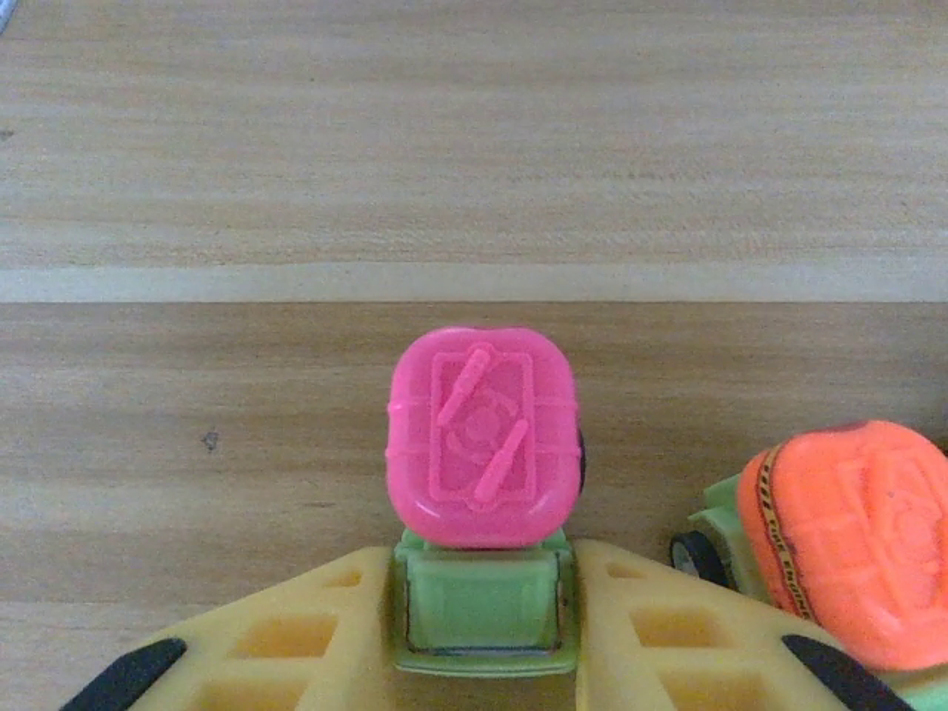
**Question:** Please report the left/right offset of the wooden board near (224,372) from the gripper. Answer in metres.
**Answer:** 0.053 m to the left, approximately.

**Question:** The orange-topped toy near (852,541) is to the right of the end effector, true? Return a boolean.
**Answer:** true

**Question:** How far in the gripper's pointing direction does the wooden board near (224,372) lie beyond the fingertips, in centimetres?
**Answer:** I'd say 3.6 cm.

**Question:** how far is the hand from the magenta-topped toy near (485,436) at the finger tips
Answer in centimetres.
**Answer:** The fingertips are 3.3 cm from the magenta-topped toy near (485,436).

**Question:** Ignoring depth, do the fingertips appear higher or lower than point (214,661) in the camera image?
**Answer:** In the camera image, the fingertips appear higher than point (214,661).

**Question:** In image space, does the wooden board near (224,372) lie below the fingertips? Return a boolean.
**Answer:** False.

